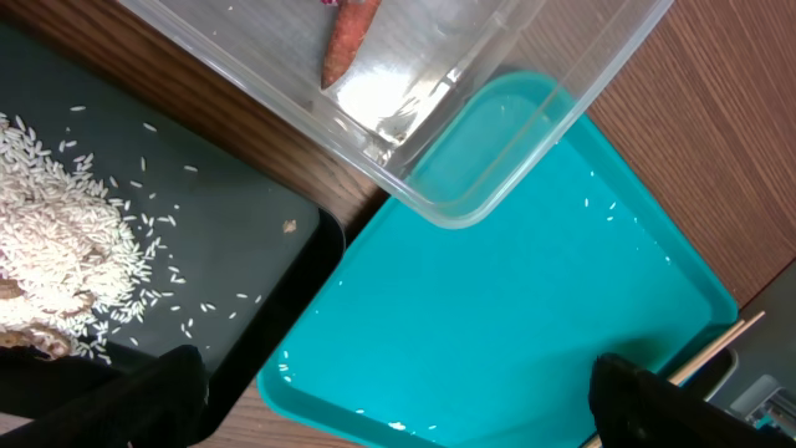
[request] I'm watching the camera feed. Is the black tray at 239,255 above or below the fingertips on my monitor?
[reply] above
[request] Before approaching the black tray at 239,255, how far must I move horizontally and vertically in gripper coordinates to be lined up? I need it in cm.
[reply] 10.1 centimeters left / 5.7 centimeters down
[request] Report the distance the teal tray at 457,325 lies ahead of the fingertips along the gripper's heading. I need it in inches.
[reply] 7.5 inches
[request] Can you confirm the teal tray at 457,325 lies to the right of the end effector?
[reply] yep
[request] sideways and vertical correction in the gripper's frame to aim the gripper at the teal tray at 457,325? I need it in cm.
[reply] 4.7 centimeters right / 14.7 centimeters down
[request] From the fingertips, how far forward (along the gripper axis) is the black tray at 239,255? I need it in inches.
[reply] 5.9 inches
